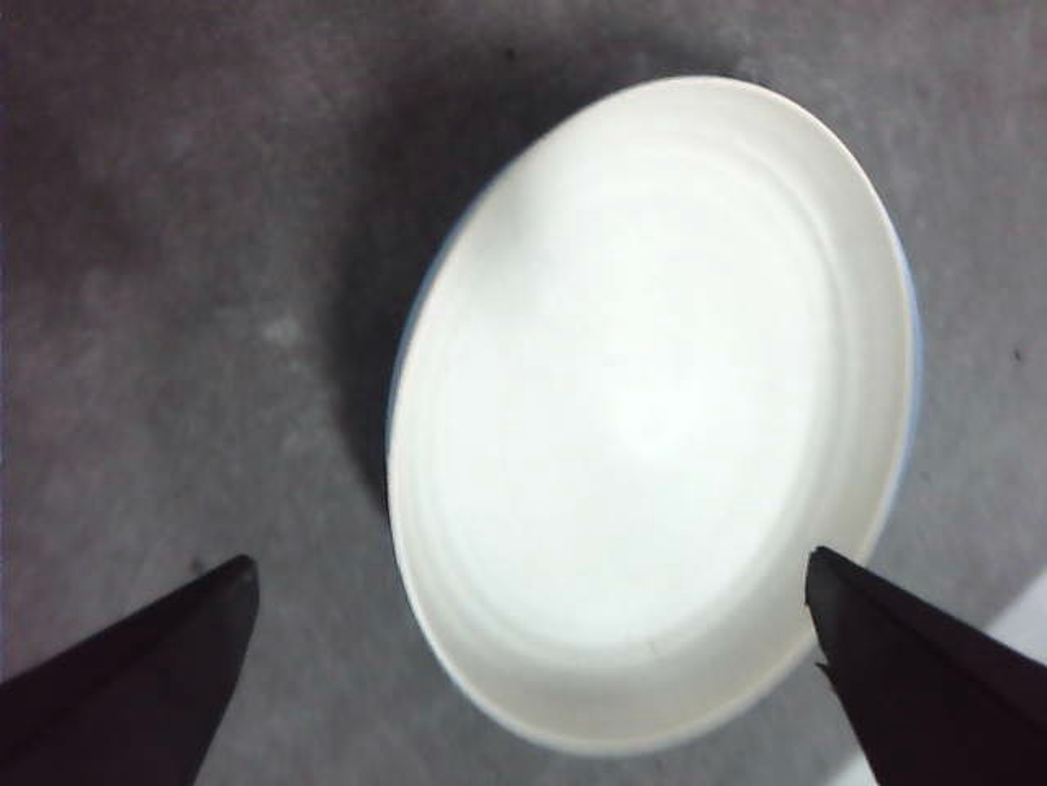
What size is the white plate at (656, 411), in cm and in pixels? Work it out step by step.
Actual span: about 20.5 cm
Edges: (531, 741), (767, 90)
Apparent span = sqrt((767 - 531)^2 + (741 - 90)^2) = 692 px
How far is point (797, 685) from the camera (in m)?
0.318
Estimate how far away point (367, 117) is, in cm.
19.9
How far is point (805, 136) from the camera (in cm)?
23.5
